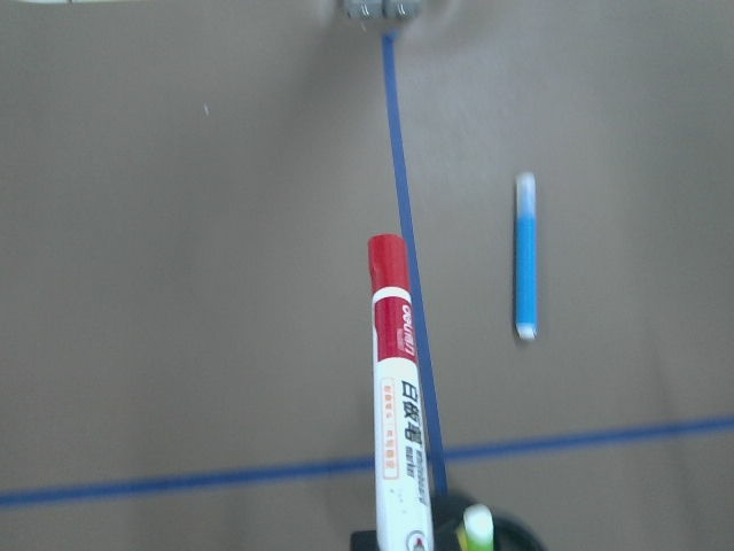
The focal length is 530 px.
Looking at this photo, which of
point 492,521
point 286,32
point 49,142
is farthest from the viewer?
point 286,32

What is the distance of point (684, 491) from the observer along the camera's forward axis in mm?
427

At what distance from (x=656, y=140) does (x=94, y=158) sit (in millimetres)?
484

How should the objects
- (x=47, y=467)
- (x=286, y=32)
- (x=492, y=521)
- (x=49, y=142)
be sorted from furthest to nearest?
(x=286, y=32) → (x=49, y=142) → (x=47, y=467) → (x=492, y=521)

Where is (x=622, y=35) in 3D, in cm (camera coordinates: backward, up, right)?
(-49.2, 22.5, 23.6)

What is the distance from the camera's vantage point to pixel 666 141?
47.9cm

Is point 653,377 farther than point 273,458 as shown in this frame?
Yes

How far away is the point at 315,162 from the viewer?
44.7 centimetres

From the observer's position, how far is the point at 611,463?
426 mm

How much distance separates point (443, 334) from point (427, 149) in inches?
6.23

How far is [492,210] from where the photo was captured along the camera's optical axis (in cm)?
45.3

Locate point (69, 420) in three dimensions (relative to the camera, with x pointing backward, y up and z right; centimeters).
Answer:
(-39.7, -10.7, -22.2)

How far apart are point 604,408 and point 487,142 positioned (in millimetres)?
242

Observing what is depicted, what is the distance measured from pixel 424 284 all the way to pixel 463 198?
82mm

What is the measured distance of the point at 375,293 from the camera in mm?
201

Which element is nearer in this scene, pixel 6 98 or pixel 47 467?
pixel 47 467

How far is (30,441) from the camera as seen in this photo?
39.2 cm

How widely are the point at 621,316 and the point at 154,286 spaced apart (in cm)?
38.3

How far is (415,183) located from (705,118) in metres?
0.280

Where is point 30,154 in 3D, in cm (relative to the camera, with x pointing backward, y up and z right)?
(-42.7, 9.9, -27.1)

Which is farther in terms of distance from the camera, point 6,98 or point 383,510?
point 6,98

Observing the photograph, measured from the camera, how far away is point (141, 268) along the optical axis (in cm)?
42.0

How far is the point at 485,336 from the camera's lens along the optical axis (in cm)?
43.4
